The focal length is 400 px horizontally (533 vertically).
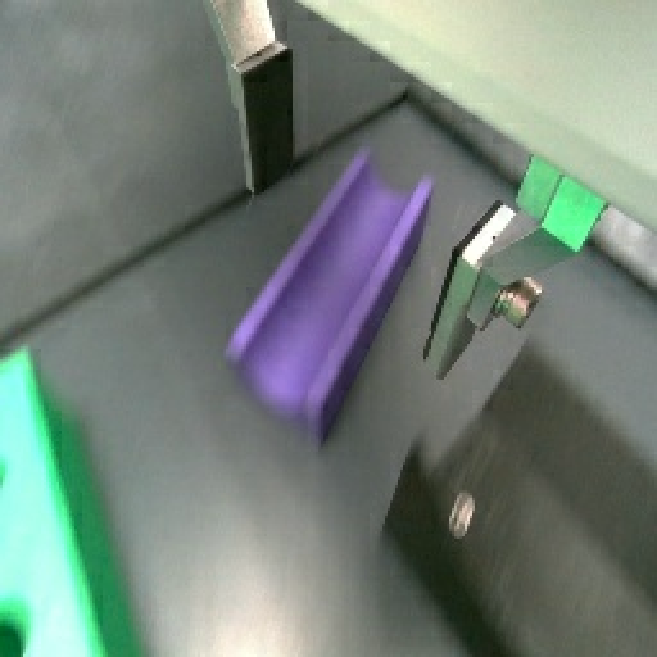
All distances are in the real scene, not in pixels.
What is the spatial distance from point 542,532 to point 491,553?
0.028 metres

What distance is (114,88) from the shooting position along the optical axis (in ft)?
0.870

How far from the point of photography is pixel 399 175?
331 mm

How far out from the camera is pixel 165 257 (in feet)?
0.947

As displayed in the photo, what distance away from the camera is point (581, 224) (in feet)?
0.287

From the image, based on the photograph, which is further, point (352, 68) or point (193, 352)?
point (352, 68)

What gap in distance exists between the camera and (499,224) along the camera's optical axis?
109mm

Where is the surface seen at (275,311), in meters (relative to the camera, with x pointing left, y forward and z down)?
(0.026, 0.231, -0.008)

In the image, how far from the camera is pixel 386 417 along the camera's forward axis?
0.233 meters

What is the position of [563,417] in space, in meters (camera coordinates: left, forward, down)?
(-0.124, 0.203, 0.033)

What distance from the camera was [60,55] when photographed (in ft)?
0.822

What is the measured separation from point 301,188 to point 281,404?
15.5 centimetres

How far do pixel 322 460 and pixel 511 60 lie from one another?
18.4cm

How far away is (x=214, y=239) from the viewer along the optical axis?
0.297 meters

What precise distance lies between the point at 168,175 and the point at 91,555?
0.195 m

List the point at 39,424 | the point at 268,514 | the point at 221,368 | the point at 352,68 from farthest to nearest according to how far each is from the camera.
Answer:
the point at 352,68 → the point at 221,368 → the point at 268,514 → the point at 39,424

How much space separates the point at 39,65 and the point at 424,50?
0.275 m

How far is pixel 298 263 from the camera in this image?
0.791 ft

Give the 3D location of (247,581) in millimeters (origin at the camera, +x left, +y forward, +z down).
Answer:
(35, 193, 91)

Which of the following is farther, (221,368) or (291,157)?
(221,368)

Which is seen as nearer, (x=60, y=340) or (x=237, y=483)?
(x=237, y=483)

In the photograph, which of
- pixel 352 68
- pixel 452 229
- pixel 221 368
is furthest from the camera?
pixel 352 68

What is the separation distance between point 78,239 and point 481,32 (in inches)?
10.78
